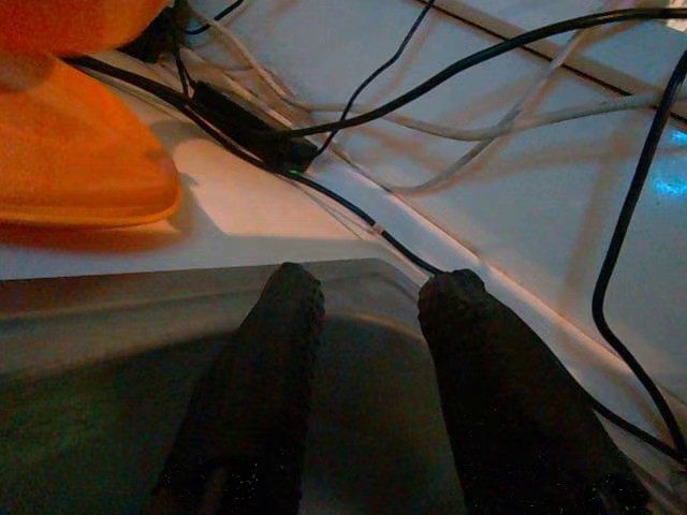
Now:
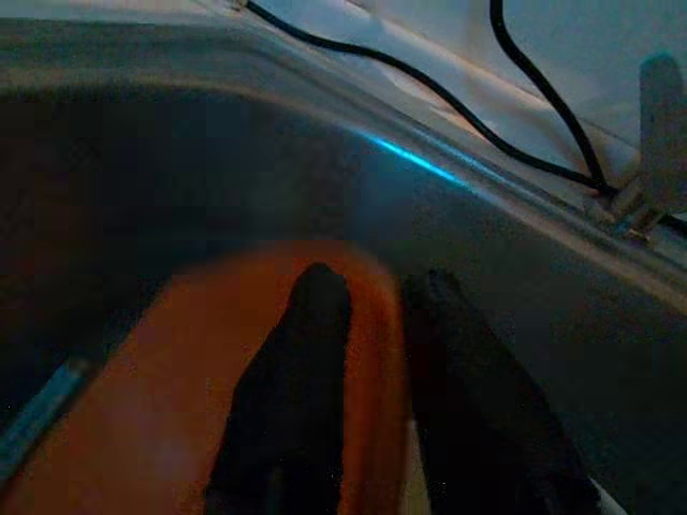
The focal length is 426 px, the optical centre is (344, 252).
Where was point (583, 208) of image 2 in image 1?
[671, 487]
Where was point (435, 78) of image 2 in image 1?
[529, 323]
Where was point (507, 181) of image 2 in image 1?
hidden
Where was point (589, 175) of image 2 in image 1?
[674, 447]
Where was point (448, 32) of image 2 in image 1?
[544, 288]
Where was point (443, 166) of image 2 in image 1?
hidden
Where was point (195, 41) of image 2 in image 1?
[355, 274]
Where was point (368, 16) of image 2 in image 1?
[478, 260]
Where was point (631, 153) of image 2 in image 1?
out of view
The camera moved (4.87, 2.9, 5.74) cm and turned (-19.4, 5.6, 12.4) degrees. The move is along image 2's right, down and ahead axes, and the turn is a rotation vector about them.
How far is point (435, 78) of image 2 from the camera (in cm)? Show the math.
In image 1: (529, 323)
Lens distortion: small
Corrected for the turn = (529, 323) rotated by (19.4, -5.6, -12.4) degrees = (479, 142)
Disparity in y = 142 − 78 = 64 px
Pixels from centre = 142 − 252 = -110 px
Depth = (focal length × move down − pixels from centre × move ahead) ÷ disparity = (426 × 2.9 − (-110) × 5.74) ÷ 64 = (1235.4 − (-631.4)) ÷ 64 = 1866.8 ÷ 64 = 29.2 cm
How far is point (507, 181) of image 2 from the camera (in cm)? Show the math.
In image 1: hidden, so can't triangulate
Depth ≈ 23.4 cm
